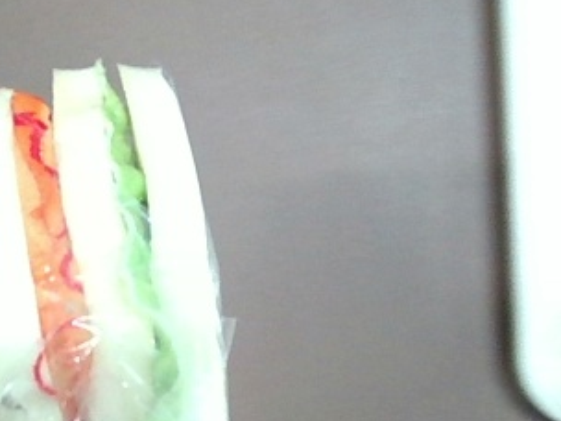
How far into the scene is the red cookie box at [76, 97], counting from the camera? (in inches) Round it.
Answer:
Not in the image
